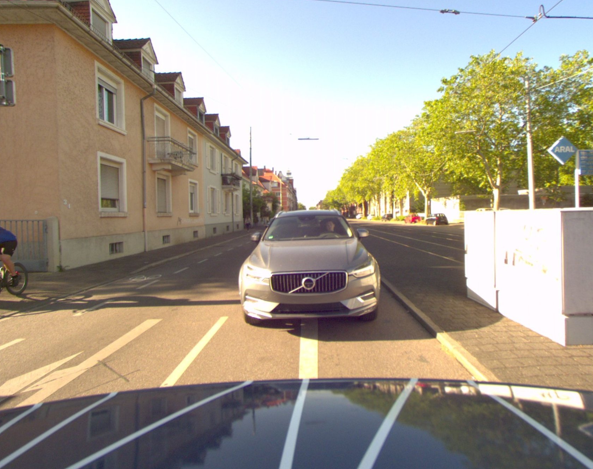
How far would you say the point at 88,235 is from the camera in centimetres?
1076

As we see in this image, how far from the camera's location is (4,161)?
938 centimetres

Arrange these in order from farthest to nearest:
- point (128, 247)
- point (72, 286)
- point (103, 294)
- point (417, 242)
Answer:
1. point (417, 242)
2. point (128, 247)
3. point (72, 286)
4. point (103, 294)

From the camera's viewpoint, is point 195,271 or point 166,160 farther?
point 166,160

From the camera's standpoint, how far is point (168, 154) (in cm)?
1669

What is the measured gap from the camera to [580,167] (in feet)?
74.5

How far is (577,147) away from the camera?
83.6 ft

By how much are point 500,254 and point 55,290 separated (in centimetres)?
944

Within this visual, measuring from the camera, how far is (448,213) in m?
46.5

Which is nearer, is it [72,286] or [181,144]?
[72,286]

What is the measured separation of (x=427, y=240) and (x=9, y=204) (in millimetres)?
16849

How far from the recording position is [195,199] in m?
21.0

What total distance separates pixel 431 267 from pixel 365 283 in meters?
5.61

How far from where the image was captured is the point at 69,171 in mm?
9886

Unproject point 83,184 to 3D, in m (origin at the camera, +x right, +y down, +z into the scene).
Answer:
(-6.87, -1.63, 10.47)

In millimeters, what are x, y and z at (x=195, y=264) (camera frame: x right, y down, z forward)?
(-3643, 1073, 11755)

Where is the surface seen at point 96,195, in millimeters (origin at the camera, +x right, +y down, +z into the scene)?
(-6828, -1344, 11129)

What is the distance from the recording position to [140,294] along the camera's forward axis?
7.55 meters

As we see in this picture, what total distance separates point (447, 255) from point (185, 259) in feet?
33.2

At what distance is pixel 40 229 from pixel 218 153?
677 inches

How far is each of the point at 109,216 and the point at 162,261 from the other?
2.45 metres

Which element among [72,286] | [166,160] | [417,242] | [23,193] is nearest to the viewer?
[72,286]

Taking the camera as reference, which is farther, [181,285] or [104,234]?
[104,234]
